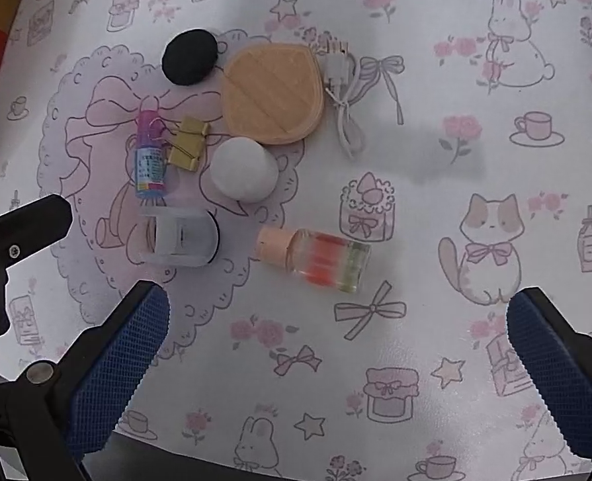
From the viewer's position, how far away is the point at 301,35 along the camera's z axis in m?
0.239

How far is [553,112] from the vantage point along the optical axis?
0.666 ft

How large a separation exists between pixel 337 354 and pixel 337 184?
100 mm

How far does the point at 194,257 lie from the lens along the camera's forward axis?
246mm

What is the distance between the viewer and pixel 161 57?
0.864 feet

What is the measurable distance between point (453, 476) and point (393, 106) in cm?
23.8

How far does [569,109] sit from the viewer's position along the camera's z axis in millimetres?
200

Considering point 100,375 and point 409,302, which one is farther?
point 409,302

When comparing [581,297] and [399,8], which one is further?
[399,8]

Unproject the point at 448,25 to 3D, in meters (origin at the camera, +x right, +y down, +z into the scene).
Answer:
(0.095, -0.133, 0.217)

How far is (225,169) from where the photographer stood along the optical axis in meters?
0.224

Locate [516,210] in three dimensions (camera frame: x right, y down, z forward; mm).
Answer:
(126, -14, 210)

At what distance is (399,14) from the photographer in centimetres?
22.4

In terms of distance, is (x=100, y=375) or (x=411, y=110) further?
(x=411, y=110)

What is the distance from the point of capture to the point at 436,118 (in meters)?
0.220

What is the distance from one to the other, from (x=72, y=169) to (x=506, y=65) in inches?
12.49

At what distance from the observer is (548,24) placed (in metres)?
0.201

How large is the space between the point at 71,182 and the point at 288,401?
0.222 metres

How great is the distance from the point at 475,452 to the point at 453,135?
19.9 cm

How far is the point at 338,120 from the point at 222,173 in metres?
0.075

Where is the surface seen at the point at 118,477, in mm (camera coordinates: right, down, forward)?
(-149, 202, 276)
